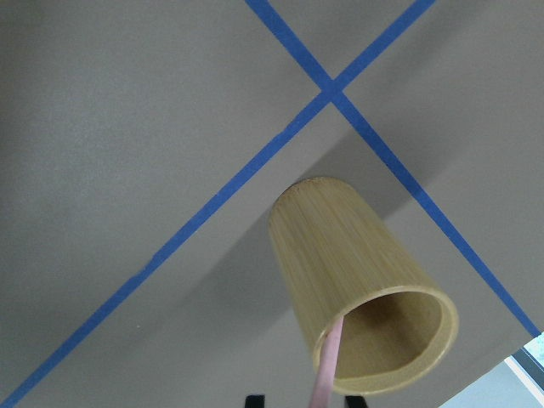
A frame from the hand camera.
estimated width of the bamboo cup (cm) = 7.3
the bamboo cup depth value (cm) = 20.1
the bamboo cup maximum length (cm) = 14.5
